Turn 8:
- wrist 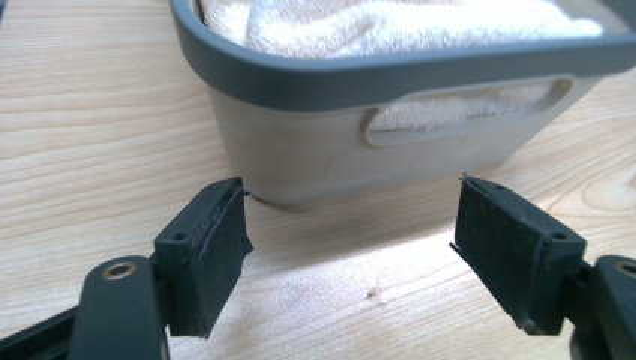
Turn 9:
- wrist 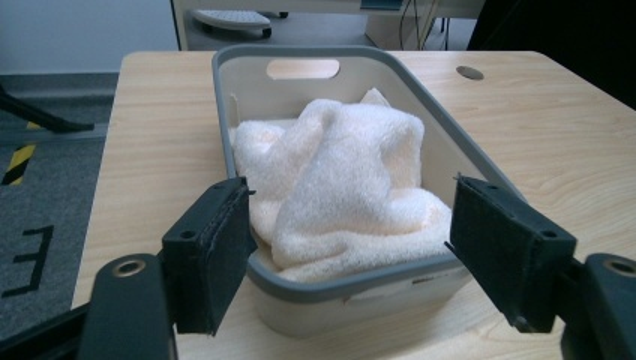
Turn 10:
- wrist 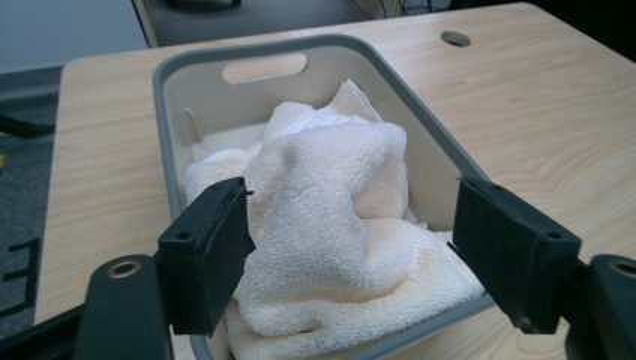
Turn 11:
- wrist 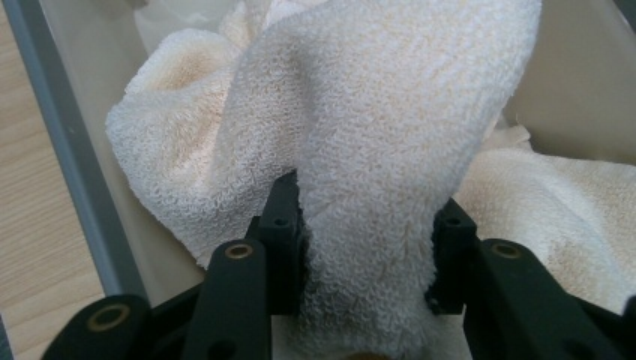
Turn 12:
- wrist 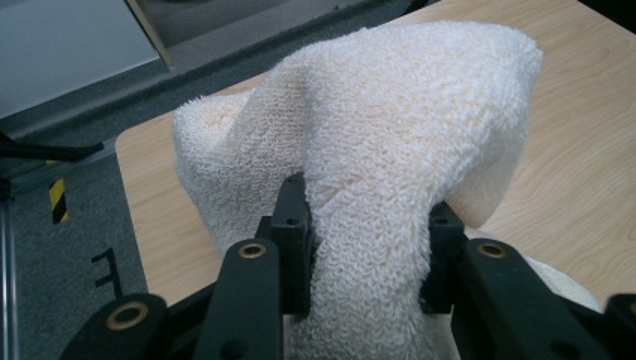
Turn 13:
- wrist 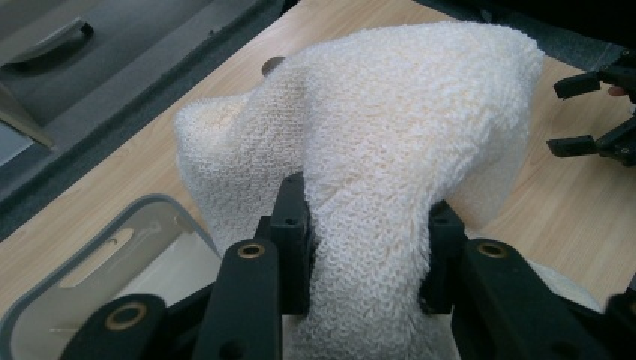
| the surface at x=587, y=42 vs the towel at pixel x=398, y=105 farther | the surface at x=587, y=42 |
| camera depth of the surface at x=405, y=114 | 87 mm |
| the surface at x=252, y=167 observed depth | 131 mm |
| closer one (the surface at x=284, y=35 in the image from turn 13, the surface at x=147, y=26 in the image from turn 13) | the surface at x=284, y=35 in the image from turn 13 |
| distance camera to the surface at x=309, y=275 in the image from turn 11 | 82 mm |
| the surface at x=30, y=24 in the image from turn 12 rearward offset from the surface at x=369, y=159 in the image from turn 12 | 1023 mm |
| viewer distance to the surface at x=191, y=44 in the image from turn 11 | 129 mm |
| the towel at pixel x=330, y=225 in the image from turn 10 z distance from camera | 155 mm |
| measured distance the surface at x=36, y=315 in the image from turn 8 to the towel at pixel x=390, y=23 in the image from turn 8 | 167 mm |
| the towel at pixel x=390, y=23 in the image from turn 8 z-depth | 99 mm |
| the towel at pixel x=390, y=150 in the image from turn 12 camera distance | 84 mm |
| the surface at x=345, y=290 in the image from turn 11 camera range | 79 mm |
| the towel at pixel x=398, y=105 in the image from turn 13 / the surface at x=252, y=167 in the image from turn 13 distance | 65 mm |
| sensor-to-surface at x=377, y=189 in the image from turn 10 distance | 218 mm |
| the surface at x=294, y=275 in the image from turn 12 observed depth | 78 mm |
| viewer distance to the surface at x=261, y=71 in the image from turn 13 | 518 mm |
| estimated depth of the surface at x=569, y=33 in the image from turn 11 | 135 mm |
